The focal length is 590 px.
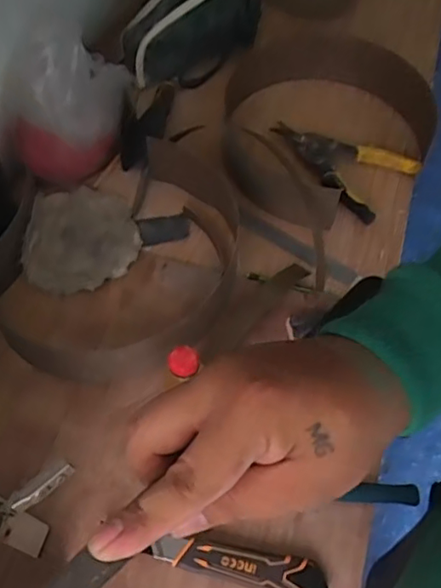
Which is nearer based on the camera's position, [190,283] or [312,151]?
[190,283]

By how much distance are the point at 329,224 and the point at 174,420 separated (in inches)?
26.19

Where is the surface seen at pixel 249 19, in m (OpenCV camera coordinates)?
(0.047, -0.458, 1.060)

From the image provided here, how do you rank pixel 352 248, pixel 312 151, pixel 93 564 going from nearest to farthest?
pixel 93 564 → pixel 352 248 → pixel 312 151

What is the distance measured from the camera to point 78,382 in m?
0.74

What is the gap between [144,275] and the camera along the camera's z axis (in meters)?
0.86

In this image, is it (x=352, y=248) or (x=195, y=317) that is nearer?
(x=195, y=317)

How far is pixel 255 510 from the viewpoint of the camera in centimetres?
24.4

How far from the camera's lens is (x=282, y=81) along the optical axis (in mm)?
1085

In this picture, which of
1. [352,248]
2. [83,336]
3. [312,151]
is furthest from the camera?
[312,151]

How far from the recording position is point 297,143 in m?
0.98

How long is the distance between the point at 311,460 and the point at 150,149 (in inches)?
28.68

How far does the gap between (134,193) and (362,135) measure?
434 mm

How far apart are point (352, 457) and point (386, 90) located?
0.95m

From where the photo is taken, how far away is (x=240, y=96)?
1.11 meters

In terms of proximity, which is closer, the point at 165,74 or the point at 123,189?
the point at 123,189

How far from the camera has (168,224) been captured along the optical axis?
907mm

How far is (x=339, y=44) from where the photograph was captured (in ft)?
3.21

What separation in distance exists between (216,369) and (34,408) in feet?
1.79

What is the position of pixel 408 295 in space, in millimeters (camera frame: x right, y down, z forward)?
(91, 2, 293)

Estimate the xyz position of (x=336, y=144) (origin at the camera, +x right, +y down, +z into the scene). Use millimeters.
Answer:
(182, -232, 978)

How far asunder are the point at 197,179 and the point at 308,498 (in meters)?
0.73

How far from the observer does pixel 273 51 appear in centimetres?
106.5
